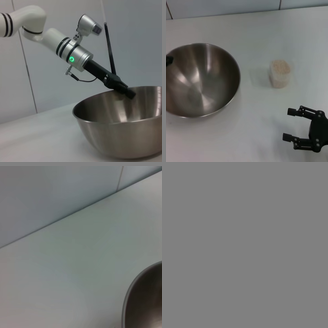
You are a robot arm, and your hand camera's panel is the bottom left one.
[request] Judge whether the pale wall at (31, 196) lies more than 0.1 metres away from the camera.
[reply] Yes.
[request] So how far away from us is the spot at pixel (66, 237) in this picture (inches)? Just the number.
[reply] 16.1
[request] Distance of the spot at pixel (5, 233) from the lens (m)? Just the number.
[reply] 0.363
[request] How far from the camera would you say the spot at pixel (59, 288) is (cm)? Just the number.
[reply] 31.8
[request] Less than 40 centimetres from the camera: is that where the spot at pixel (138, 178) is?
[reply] No.
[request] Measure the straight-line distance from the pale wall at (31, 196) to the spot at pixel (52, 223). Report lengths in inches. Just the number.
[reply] 3.5
